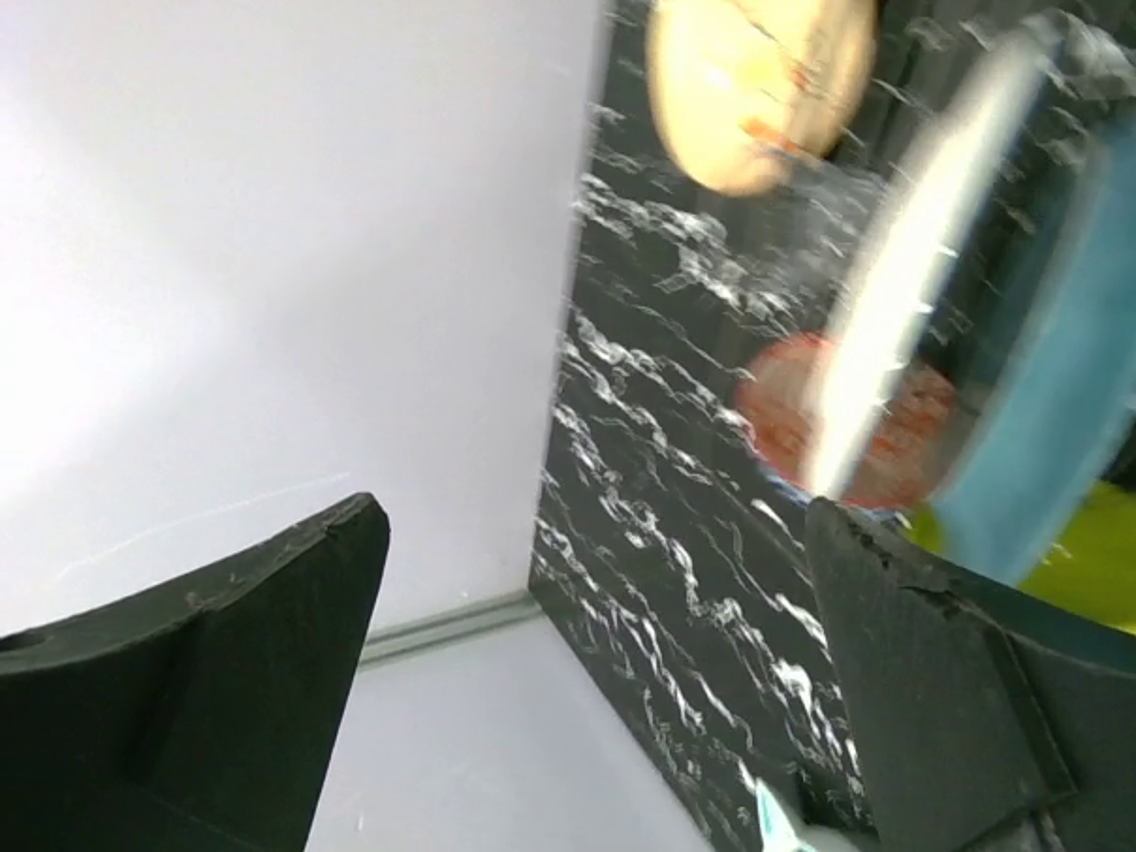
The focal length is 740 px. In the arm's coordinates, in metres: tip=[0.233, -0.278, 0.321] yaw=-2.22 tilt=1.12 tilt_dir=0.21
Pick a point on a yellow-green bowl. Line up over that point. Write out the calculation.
Yellow-green bowl: pixel (1121, 568)
Spot straight below the gripper: (990, 416)
Offset right in the picture ≈ 0.001 m
Offset up in the picture ≈ -0.081 m
Picture right, in the arm's axes = (cos(yaw), sin(yaw)) = (cos(-2.22), sin(-2.22)) = (-0.605, -0.797)
Picture up, in the arm's axes = (-sin(yaw), cos(yaw)) = (0.797, -0.605)
Move = offset right · picture right + offset up · picture up = 0.001 · (-0.605, -0.797) + (-0.081) · (0.797, -0.605) = (-0.065, 0.048) m
New position = tip + move = (0.233, -0.278) + (-0.065, 0.048) = (0.168, -0.230) m
Distance to move = √((-0.065)² + 0.048²) = 0.081 m
Lined up already (within 0.02 m)? 0.081 ≥ 0.02, so no
